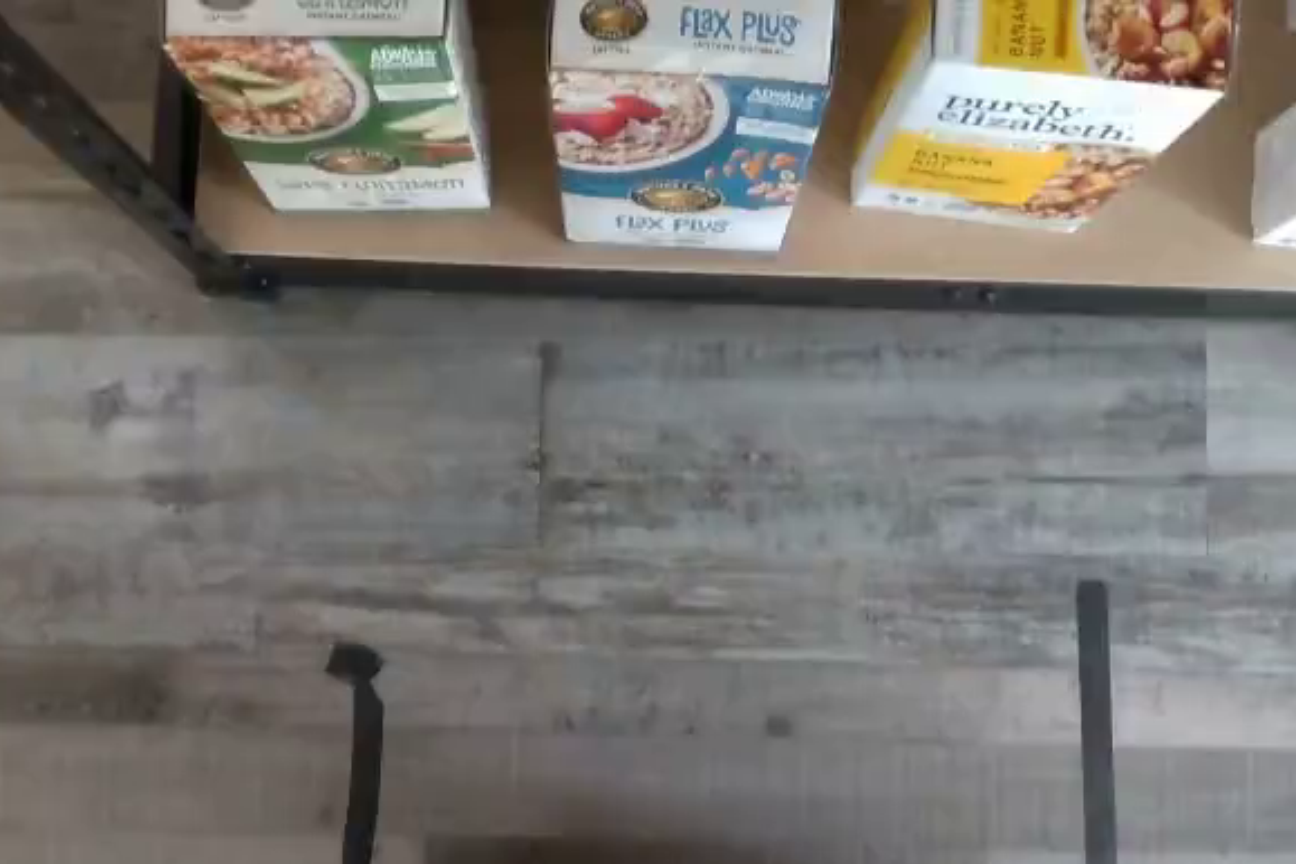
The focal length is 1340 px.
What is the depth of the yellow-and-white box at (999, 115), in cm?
68.0
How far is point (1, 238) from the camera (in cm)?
87.8
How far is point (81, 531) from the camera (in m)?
0.866
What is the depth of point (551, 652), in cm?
85.5
